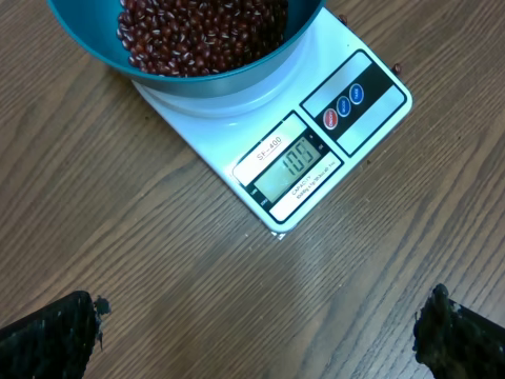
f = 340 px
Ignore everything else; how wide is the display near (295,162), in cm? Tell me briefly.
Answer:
The display near (295,162) has a width of 2.0 centimetres.
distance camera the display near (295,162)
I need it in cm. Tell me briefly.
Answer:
The display near (295,162) has a depth from the camera of 25.4 centimetres.
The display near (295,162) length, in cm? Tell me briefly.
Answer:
The physical length of the display near (295,162) comes to roughly 5.2 centimetres.
